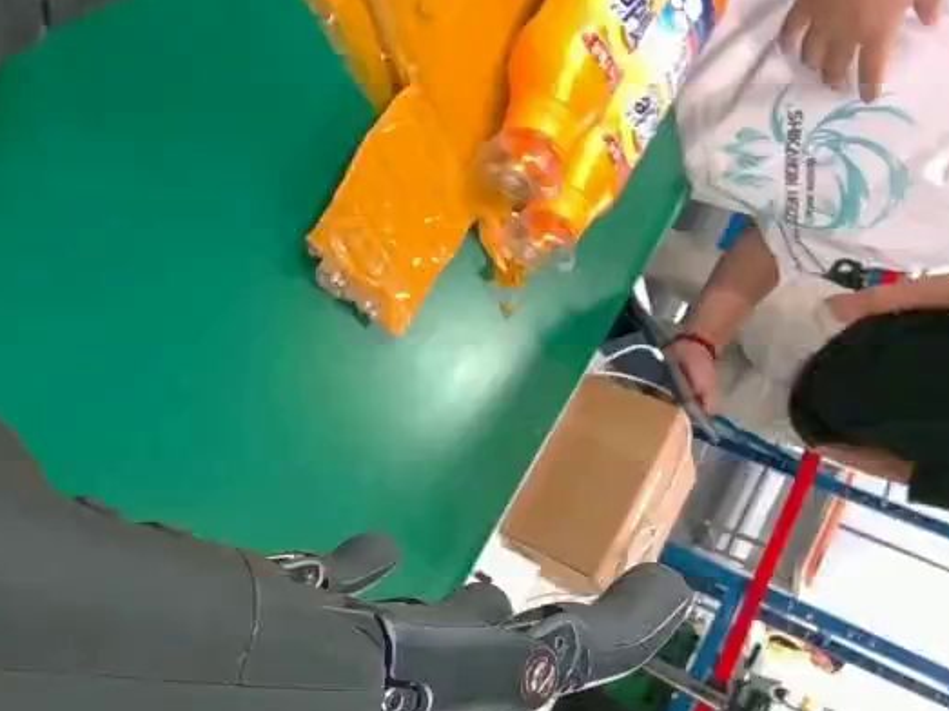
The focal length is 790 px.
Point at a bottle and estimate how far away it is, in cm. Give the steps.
Pixel: (585, 31)
Edge pixels: (518, 38), (613, 95)
Apparent span = sqrt((613 - 518)**2 + (95 - 38)**2) = 111 px
Physical span ~ 7.6 cm
Distance from the camera = focal length * physical span / apparent span = 790 * 7.6 / 111 = 54.1 cm
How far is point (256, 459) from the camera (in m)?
0.479
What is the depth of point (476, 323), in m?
0.657
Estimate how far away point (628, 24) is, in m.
0.529
